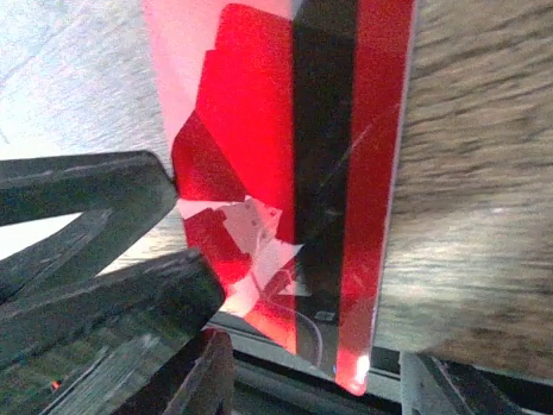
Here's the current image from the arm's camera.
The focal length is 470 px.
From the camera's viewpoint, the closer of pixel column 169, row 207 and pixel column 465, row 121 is pixel column 465, row 121.
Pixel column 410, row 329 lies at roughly 7.7 centimeters from the camera.
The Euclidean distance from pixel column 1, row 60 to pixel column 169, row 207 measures 8.7 centimeters.
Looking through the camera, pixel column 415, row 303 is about 7.3 centimeters away.
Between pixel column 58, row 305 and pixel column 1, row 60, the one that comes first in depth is pixel column 58, row 305.
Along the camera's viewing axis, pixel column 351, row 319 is 8.5 centimeters out.
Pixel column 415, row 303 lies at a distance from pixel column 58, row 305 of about 5.5 centimeters.
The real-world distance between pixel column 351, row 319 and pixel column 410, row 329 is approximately 1.2 centimeters.
